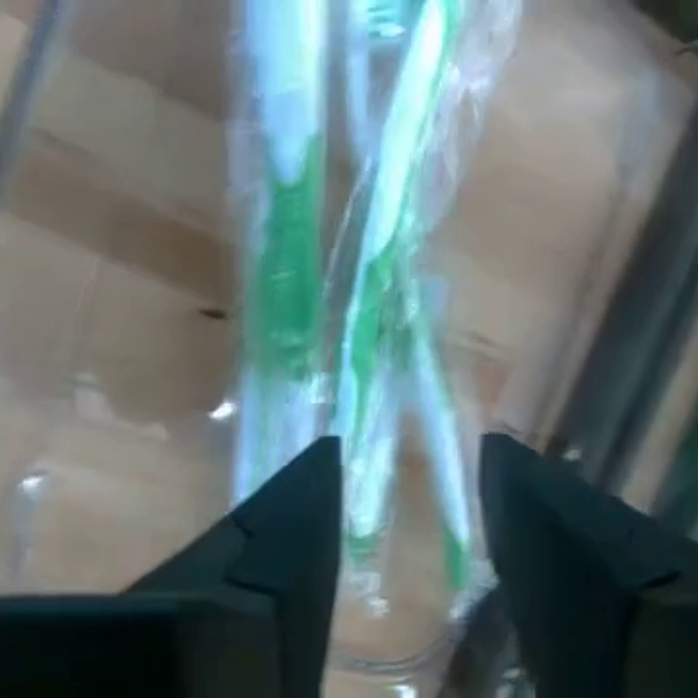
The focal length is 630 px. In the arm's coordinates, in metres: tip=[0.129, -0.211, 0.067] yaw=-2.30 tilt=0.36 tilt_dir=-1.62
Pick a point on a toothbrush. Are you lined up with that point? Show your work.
Toothbrush: at (291, 404)
Going straight down, the gripper lands at: (336, 387)
Gap right in the image ≈ -0.012 m
Gap up in the image ≈ -0.003 m
Image right, in the arm's axes = (cos(yaw), sin(yaw)) = (cos(-2.30), sin(-2.30)) = (-0.666, -0.746)
Image up, in the arm's axes = (-sin(yaw), cos(yaw)) = (0.746, -0.666)
Move = gap right × image right + gap up × image up = -0.012 × (-0.666, -0.746) + (-0.003) × (0.746, -0.666) = (0.006, 0.011) m
Goal = tip + move = (0.129, -0.211) + (0.006, 0.011) = (0.135, -0.200) m
Length of the move = √(0.006² + 0.011²) = 0.013 m
Lined up (within 0.02 m)? 0.013 < 0.02, so yes
